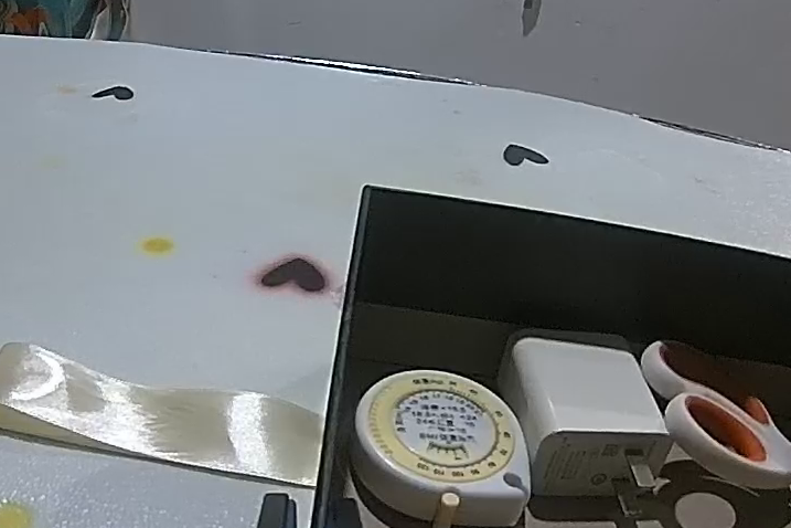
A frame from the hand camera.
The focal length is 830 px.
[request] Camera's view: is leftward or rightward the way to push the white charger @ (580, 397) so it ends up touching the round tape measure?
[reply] Leftward
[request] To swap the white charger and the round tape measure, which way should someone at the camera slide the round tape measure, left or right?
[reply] Right
